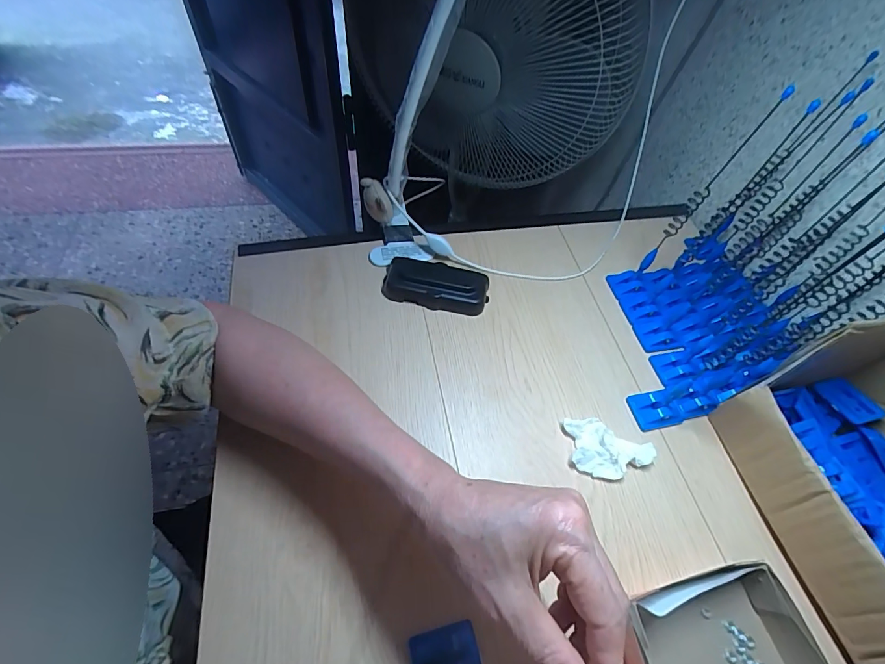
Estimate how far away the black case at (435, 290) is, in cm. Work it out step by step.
Edges: (385, 275), (488, 298)
Physical span ≈ 11.3 cm
Apparent span = √((488 - 385)² + (298 - 275)²) = 106 px
Focal length ≈ 420 px
Depth = focal length · physical span / apparent span = 420 · 11.3 / 106 = 44.8 cm
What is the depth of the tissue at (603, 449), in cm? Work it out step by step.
Edges: (560, 423), (651, 464)
Physical span ≈ 8.7 cm
Apparent span = √((651 - 560)² + (464 - 423)²) = 100 px
Depth = focal length · physical span / apparent span = 420 · 8.7 / 100 = 36.5 cm
